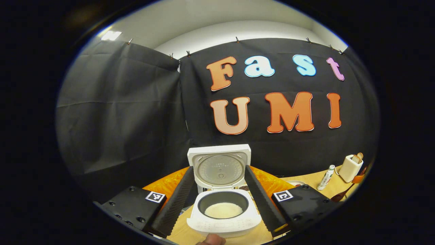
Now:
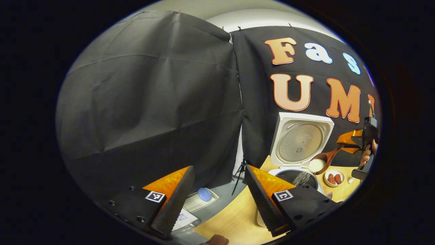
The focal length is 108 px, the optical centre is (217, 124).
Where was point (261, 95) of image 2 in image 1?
[203, 122]
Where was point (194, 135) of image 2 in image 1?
[142, 166]
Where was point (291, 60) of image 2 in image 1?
[228, 83]
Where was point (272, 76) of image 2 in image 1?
[211, 103]
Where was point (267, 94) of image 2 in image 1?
[210, 121]
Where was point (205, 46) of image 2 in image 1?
[148, 83]
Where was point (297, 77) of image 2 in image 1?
[234, 100]
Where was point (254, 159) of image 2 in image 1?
hidden
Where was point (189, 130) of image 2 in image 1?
[137, 162]
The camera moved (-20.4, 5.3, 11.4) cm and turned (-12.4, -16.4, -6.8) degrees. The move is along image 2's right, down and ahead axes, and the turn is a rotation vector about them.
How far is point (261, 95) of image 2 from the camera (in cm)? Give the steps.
Same point in image 1: (203, 122)
Lens distortion: too large to triangulate
Depth ≈ 85.7 cm
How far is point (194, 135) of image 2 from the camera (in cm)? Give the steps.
Same point in image 1: (142, 166)
Lens distortion: too large to triangulate
Depth ≈ 58.8 cm
